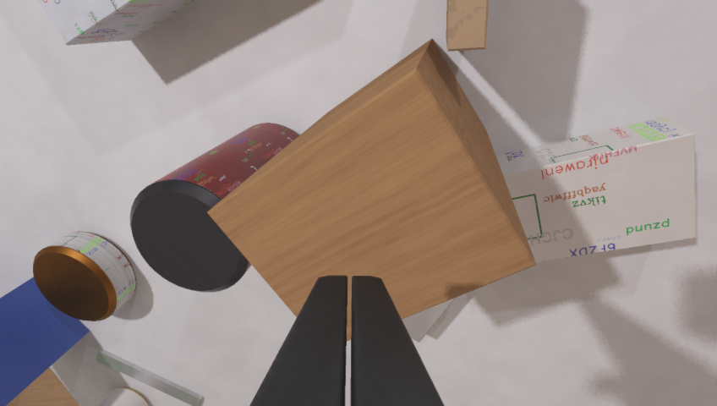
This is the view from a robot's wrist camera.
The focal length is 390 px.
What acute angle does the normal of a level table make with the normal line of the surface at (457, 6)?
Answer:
0°
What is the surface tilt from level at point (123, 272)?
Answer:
90°
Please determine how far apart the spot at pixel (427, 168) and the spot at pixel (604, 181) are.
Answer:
166 mm
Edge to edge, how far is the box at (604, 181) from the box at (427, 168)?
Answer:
15 mm
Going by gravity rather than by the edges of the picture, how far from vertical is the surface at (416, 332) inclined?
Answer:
90°
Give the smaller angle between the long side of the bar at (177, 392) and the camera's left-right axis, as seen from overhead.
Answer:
23°
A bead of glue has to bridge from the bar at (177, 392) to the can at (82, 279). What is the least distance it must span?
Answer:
80 mm
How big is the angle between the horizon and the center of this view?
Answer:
62°
